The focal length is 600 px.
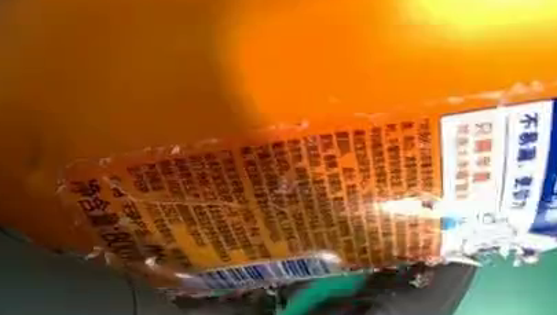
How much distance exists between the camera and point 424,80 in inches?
4.09

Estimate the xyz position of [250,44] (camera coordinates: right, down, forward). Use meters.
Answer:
(-0.005, -0.020, 0.106)

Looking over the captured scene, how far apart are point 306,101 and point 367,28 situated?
1.7cm

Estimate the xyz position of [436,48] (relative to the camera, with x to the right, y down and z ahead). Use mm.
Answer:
(28, -19, 102)

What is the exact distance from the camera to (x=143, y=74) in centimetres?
11.0

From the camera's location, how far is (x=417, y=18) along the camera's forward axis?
0.334 feet

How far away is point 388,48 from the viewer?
103mm

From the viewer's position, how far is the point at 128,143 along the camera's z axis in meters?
0.112

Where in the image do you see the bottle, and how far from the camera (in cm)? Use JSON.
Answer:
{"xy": [453, 33], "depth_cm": 10.2}

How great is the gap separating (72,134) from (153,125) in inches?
0.63

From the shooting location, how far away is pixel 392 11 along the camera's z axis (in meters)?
0.102

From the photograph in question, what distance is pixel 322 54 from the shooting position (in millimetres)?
105

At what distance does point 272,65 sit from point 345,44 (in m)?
0.013

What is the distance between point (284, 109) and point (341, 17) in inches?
0.75

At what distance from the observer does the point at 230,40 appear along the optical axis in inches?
4.19
